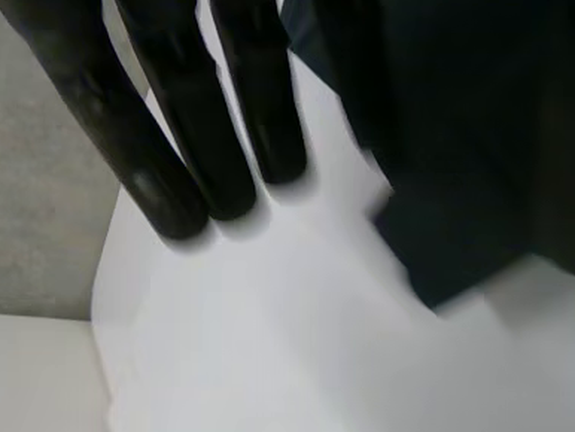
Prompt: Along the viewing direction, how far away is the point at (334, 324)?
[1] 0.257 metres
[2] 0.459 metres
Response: [1]

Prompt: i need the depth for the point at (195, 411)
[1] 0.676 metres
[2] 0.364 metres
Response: [2]

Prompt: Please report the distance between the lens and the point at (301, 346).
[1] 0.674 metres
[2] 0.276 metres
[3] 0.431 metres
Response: [2]

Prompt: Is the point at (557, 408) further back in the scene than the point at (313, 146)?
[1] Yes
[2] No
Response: [2]

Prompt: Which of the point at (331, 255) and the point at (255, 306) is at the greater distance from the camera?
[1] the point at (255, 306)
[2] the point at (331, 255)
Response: [1]

